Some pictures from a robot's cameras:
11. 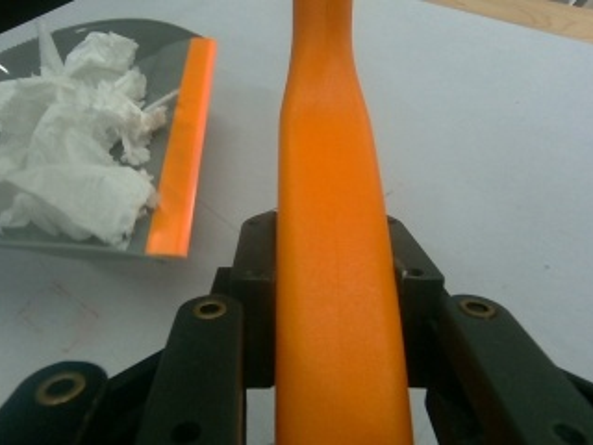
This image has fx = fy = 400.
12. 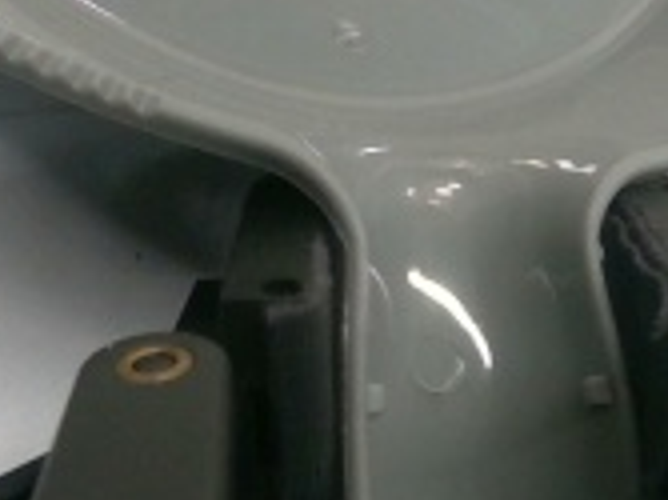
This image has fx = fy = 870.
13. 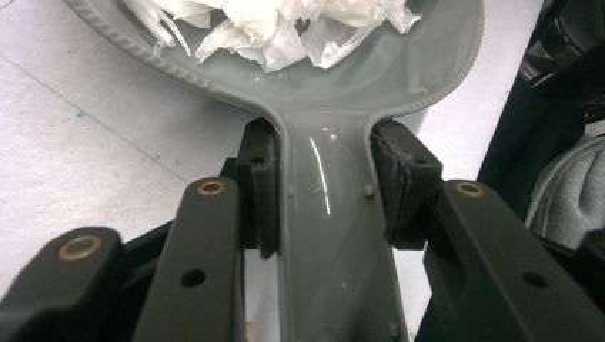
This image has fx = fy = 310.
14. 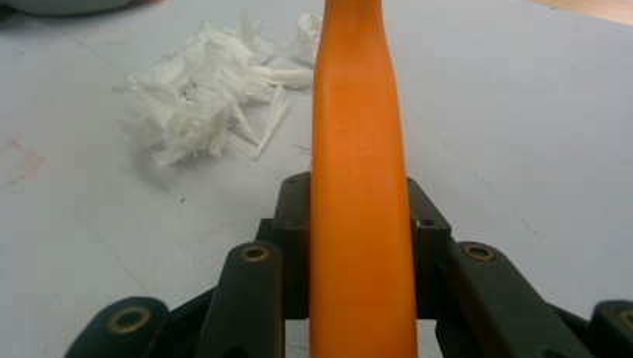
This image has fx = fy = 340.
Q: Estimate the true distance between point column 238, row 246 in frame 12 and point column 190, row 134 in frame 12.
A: 13 millimeters.
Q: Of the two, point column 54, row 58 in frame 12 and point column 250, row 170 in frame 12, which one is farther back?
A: Point column 250, row 170 in frame 12.
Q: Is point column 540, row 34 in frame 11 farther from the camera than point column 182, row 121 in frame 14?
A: Yes.
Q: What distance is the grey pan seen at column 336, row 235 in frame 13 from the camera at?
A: 84 millimeters.
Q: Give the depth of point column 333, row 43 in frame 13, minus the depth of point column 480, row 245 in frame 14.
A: 62 millimeters.
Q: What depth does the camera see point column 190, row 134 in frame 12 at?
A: 94 millimeters.
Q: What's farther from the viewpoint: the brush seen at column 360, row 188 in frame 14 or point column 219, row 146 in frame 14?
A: Point column 219, row 146 in frame 14.
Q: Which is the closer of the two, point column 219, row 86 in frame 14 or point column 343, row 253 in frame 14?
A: Point column 343, row 253 in frame 14.
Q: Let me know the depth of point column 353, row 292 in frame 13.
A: 77 millimeters.
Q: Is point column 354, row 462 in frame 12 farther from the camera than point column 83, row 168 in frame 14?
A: No.
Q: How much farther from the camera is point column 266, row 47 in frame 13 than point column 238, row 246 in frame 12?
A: 33 millimeters.
